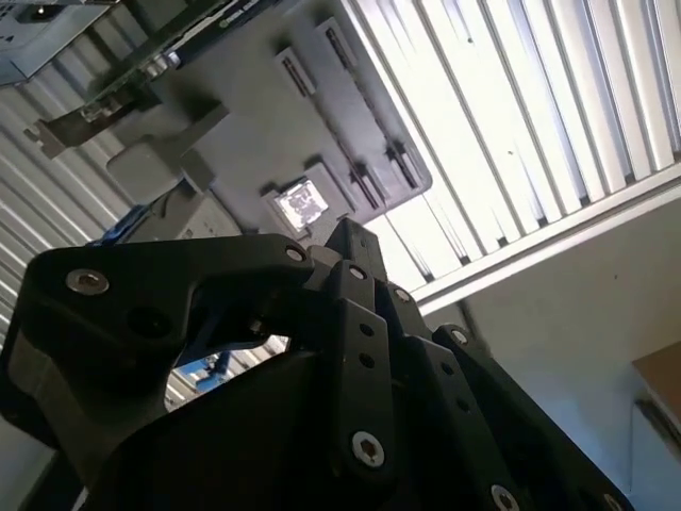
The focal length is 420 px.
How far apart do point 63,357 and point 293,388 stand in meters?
0.038

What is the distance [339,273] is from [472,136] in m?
0.282

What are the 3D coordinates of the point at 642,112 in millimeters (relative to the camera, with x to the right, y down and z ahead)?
(249, -117, 342)

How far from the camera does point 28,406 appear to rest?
0.074 metres

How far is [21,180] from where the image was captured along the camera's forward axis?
0.375 metres

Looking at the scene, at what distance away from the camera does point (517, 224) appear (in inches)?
15.56

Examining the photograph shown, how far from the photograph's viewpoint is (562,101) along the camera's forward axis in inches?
13.28

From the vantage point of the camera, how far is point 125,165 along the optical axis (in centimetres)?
21.8

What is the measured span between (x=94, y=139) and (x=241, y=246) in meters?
0.328

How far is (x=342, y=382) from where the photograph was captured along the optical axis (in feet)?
0.239

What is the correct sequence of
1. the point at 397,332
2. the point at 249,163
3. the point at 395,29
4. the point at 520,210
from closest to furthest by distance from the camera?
the point at 397,332, the point at 395,29, the point at 249,163, the point at 520,210

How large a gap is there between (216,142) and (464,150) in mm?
209

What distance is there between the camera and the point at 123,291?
0.074 meters

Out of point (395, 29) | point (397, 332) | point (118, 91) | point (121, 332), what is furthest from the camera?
point (395, 29)

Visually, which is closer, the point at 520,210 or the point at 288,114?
the point at 288,114

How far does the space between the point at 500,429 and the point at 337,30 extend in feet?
0.910

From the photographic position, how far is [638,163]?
0.363 meters

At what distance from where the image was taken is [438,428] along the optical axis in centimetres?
7.6

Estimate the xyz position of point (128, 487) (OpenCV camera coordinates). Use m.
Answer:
(-0.026, 0.028, 0.051)

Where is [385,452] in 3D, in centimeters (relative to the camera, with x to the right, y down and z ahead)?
(0.7, 3.0, 6.4)

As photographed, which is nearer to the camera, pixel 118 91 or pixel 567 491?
pixel 567 491

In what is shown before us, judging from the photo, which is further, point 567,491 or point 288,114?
point 288,114
